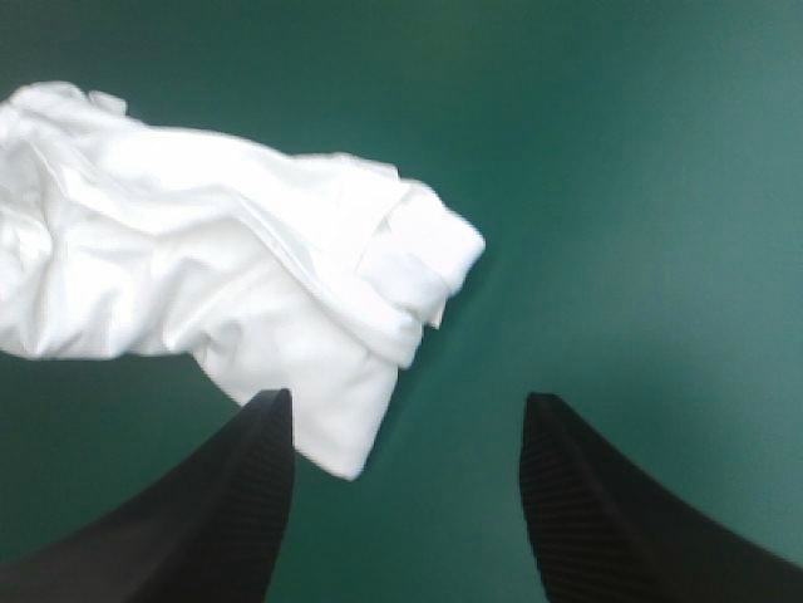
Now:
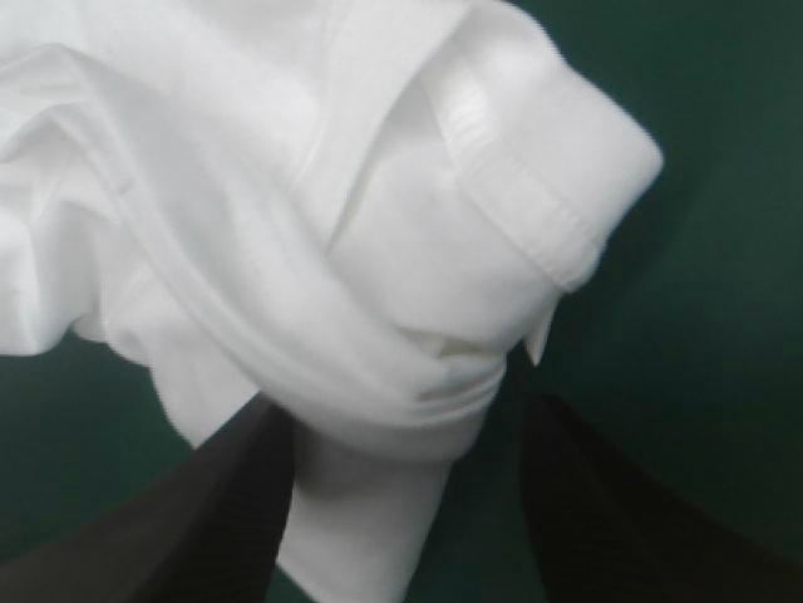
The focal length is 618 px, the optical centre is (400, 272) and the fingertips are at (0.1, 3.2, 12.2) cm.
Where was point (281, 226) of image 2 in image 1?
[333, 263]
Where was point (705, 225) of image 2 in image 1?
[500, 271]
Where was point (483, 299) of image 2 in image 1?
[422, 293]
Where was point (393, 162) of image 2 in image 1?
[375, 243]
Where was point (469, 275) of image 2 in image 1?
[416, 283]
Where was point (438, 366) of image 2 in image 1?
[406, 317]
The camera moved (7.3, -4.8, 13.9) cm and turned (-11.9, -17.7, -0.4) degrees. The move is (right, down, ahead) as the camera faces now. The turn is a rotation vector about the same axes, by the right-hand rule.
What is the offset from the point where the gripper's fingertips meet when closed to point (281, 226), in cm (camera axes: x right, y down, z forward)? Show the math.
Match in image 1: (333, 263)
Lens distortion: small
With the camera's turn undone = (333, 263) rotated by (11.9, 17.7, 0.4) degrees = (528, 130)
Parallax in x = 528 − 281 = 247 px
Pixels from centre = 528 − 400 = 128 px
Depth = (focal length × move right − pixels from centre × move ahead) ÷ parallax = (618 × 7.3 − 128 × 13.9) ÷ 247 = (4511.4 − 1779.2) ÷ 247 = 2732.2 ÷ 247 = 11.1 cm
Right of the camera = (x − centre x) × depth ÷ focal length = (281 − 400) × 11.1 ÷ 618 = -2.1 cm
Down from the camera = (y − centre y) × depth ÷ focal length = (226 − 272) × 11.1 ÷ 618 = -0.8 cm
Offset = (right, down, depth) − fingertips = (-2.1, -0.8, 11.1) − (0.1, 3.2, 12.2) = (-2.2, -4.0, -1.1) cm
Is that point where the fingertips would close? no
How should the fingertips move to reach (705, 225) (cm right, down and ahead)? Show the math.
Match in image 1: (500, 271)
Lens distortion: small
With the camera's turn undone = (500, 271) rotated by (11.9, 17.7, 0.4) degrees = (720, 134)
Parallax in y = 134 − 225 = -91 px
Pixels from centre = 134 − 272 = -138 px
Depth = (focal length × move down − pixels from centre × move ahead) ÷ parallax = (618 × (-4.8) − (-138) × 13.9) ÷ (-91) = (-2966.4 − (-1918.2)) ÷ (-91) = -1048.2 ÷ (-91) = 11.5 cm
Right of the camera = (x − centre x) × depth ÷ focal length = (705 − 400) × 11.5 ÷ 618 = 5.7 cm
Down from the camera = (y − centre y) × depth ÷ focal length = (225 − 272) × 11.5 ÷ 618 = -0.9 cm
Offset = (right, down, depth) − fingertips = (5.7, -0.9, 11.5) − (0.1, 3.2, 12.2) = (5.6, -4.1, -0.7) cm
Is that point where the fingertips would close? no
